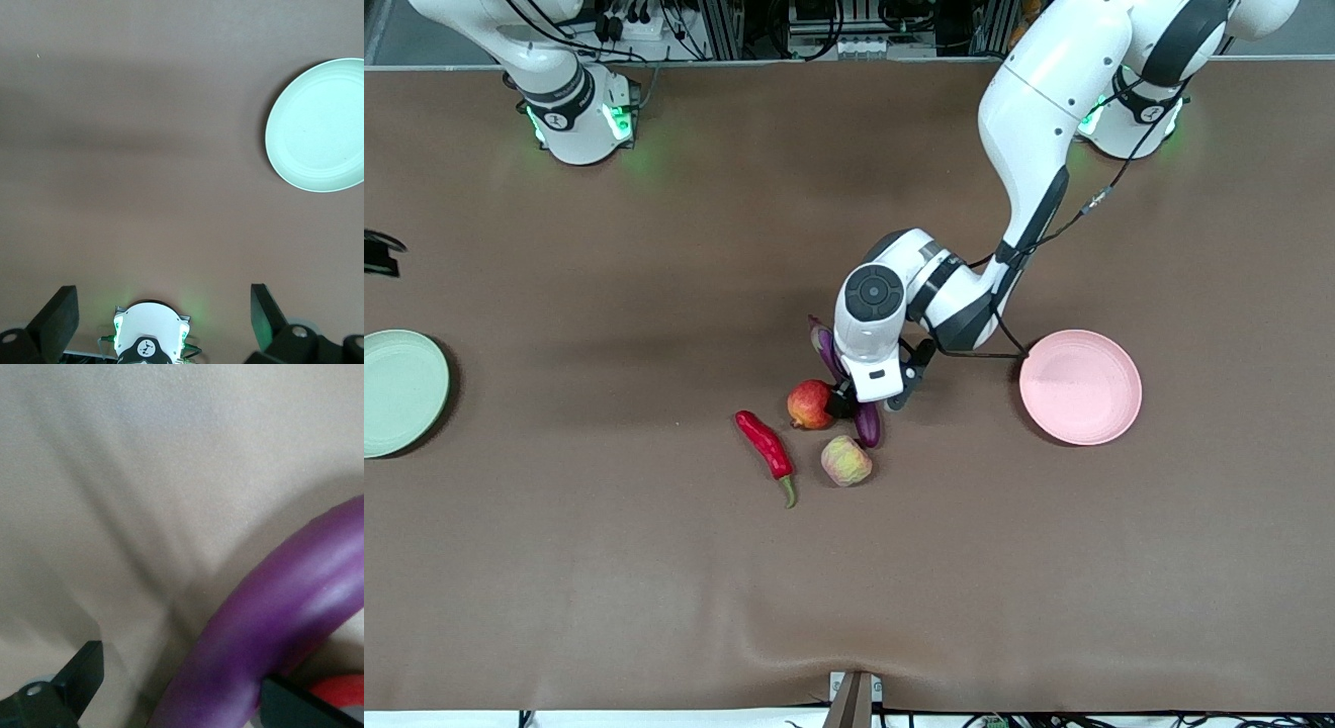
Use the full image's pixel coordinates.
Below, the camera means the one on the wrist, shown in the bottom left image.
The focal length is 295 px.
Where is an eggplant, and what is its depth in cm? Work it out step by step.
Pixel: (305, 607)
Edge pixels: (253, 570), (320, 643)
Apparent size = sqrt((320 - 253)^2 + (643 - 570)^2) = 99 px
True size: about 3.8 cm
Distance = focal length * true size / apparent size = 295 * 3.8 / 99 = 11.3 cm
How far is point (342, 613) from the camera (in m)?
0.107
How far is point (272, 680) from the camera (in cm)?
11.2
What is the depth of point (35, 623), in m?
0.146
